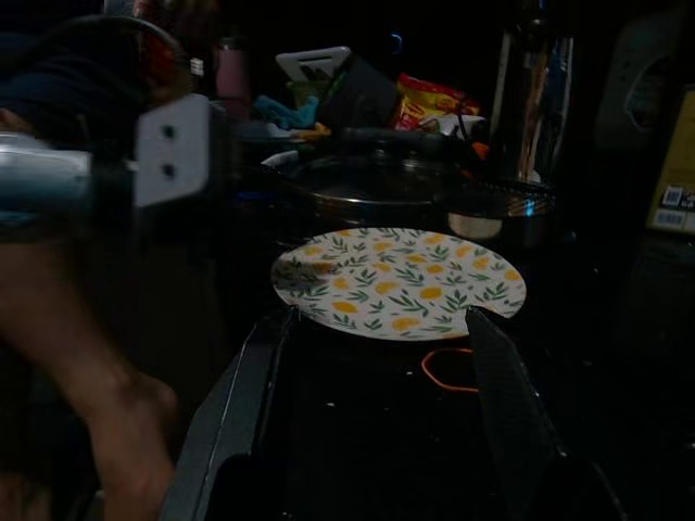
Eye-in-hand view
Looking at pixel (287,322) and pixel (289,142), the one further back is pixel (289,142).
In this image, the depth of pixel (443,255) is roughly 38 centimetres.
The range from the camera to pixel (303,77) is 105 centimetres.
